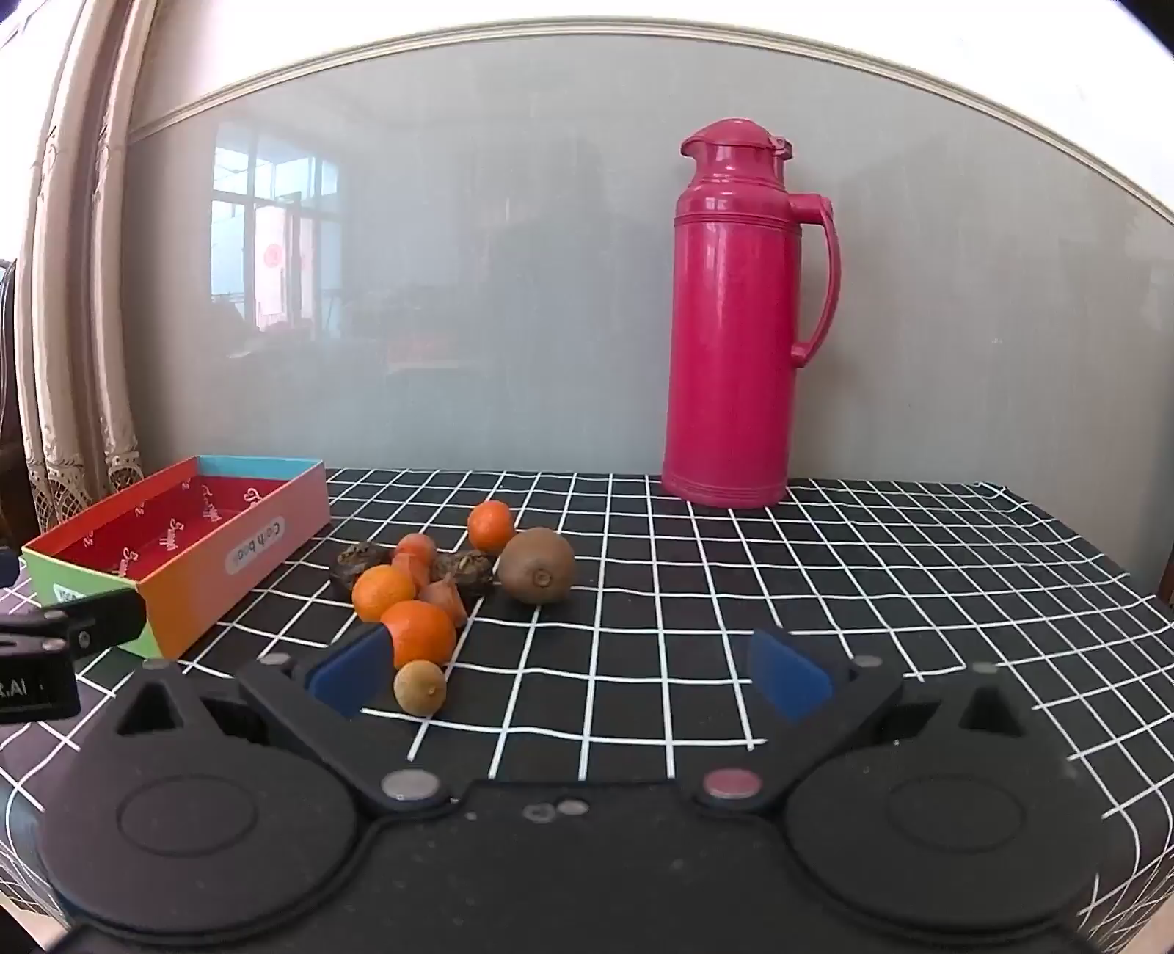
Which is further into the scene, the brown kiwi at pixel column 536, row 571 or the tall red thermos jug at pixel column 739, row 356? the tall red thermos jug
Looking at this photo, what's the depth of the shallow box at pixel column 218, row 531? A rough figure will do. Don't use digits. thirty-one centimetres
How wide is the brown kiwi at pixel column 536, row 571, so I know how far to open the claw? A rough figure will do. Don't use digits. five centimetres
